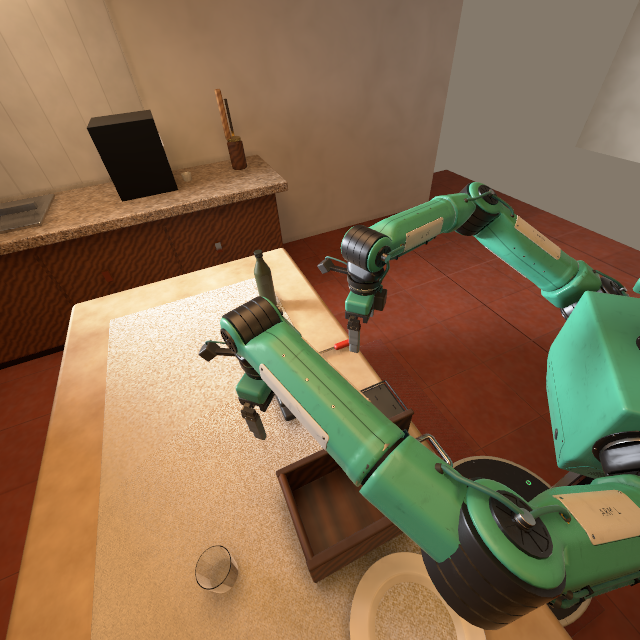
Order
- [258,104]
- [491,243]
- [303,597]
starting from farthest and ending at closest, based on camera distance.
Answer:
[258,104]
[491,243]
[303,597]

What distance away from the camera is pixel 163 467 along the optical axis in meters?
0.908

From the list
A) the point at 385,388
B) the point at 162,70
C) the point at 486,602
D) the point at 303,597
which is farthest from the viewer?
the point at 162,70

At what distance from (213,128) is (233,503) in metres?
2.768

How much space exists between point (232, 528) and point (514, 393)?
1865mm

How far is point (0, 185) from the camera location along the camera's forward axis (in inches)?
89.96

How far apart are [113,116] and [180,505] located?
247.3 centimetres

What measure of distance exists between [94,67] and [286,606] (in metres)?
3.033

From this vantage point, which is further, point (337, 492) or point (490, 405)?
point (490, 405)

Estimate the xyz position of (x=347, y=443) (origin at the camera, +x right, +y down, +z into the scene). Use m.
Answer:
(0.029, 0.130, 0.340)

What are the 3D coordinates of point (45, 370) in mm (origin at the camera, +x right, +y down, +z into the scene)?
(-2009, 370, 2364)

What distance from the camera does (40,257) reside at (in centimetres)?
205.6

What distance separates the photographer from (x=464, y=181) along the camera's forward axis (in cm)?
449.3

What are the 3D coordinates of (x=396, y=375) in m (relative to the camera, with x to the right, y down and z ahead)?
(0.506, 0.367, 2.138)

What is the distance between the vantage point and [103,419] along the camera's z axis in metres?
1.040

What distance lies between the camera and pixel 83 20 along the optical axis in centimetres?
198.4

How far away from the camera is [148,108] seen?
2.370 m

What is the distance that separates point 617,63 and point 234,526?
702.1 cm

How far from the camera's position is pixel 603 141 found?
4.918 metres

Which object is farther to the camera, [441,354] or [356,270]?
[441,354]

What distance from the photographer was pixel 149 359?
1211 millimetres

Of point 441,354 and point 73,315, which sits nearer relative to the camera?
point 73,315

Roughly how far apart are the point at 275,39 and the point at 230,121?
0.699 meters
